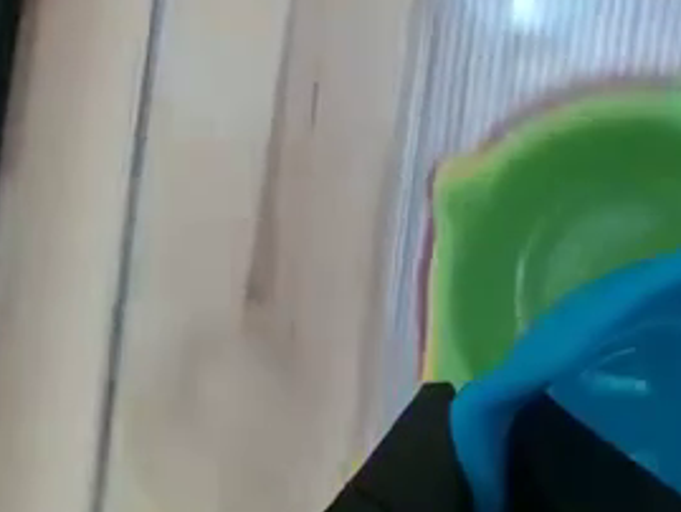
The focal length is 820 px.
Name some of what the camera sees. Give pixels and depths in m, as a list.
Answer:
- green cup [596, 247]: 0.160 m

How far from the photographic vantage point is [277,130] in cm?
25.0

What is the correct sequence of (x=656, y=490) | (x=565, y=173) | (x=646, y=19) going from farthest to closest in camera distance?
(x=646, y=19), (x=565, y=173), (x=656, y=490)

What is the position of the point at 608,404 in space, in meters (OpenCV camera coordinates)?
(0.041, 0.022, 0.121)

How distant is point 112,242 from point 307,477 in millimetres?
98

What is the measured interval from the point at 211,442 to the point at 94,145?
10.3 centimetres

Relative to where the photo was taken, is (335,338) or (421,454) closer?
(421,454)

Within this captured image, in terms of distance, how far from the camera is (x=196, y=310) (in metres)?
0.258

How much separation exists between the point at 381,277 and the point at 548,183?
0.085 metres

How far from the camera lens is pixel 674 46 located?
0.211 m

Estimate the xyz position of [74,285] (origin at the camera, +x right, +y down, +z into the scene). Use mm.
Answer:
(-86, 10, 274)

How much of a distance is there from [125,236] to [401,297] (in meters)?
0.094

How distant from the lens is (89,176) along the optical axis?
27.4 centimetres

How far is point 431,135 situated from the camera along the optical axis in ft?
0.765

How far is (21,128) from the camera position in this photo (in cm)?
28.4

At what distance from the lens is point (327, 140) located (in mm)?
244

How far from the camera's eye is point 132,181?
0.268 m

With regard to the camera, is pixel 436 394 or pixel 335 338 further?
pixel 335 338
